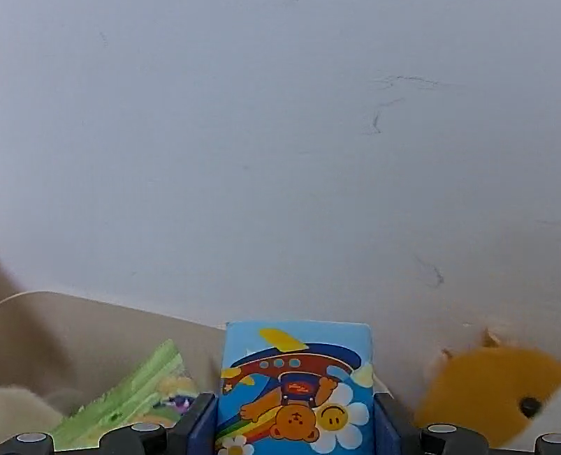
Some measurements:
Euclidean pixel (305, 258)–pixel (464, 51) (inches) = 5.8
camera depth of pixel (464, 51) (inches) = 9.4
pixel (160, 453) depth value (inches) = 3.8
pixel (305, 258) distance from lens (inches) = 12.1
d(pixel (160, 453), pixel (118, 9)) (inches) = 10.0
